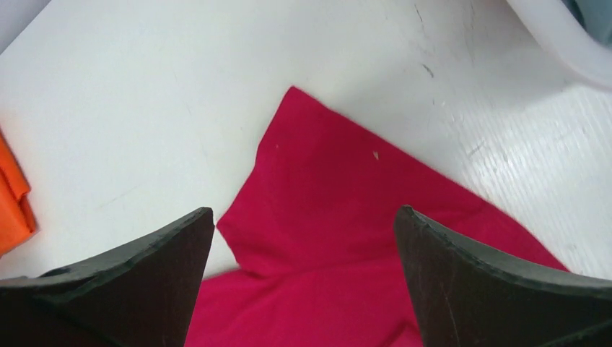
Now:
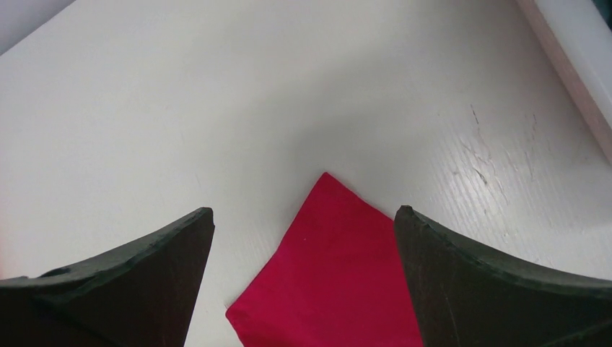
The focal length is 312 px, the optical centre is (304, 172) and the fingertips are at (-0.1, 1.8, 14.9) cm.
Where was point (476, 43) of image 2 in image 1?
out of view
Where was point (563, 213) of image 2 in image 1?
[503, 95]
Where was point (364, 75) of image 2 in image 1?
out of view
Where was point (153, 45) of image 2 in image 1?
out of view
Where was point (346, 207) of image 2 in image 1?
[313, 115]
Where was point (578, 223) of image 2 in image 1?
[518, 102]
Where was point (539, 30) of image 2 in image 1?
out of view
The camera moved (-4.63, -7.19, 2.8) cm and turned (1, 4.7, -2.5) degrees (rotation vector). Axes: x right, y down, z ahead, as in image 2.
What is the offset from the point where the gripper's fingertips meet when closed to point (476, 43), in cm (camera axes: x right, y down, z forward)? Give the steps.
Same point in image 1: out of view, so can't triangulate
Depth by eye ≈ 21.1 cm
Right of the camera = (x − centre x) × depth / focal length = (476 − 304) × 21.1 / 312 = 11.6 cm
Down from the camera = (y − centre y) × depth / focal length = (43 − 172) × 21.1 / 312 = -8.7 cm
Offset = (right, down, depth) − fingertips = (11.6, -8.7, 21.1) − (-0.1, 1.8, 14.9) = (11.7, -10.5, 6.2) cm
Would the fingertips close on that exact spot? no
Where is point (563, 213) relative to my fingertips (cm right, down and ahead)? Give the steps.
Same point in image 1: (503, 95)
Lens distortion: small
With the camera's turn undone = (503, 95) rotated by (-1, -4.7, 2.5) degrees = (471, 112)
Disparity in y = 112 − 213 = -101 px
Pixels from centre = 112 − 172 = -60 px
Depth = (focal length × move down − pixels from centre × move ahead) / disparity = (312 × (-7.19) − (-60) × 2.8) / (-101) = (-2243.28 − (-168)) / (-101) = -2075.28 / (-101) = 20.5 cm
Right of the camera ≈ 17.3 cm
Down from the camera ≈ 2.8 cm
Offset = (right, down, depth) − fingertips = (17.3, 2.8, 20.5) − (-0.1, 1.8, 14.9) = (17.4, 1.0, 5.6) cm
Would the fingertips close on that exact spot? no
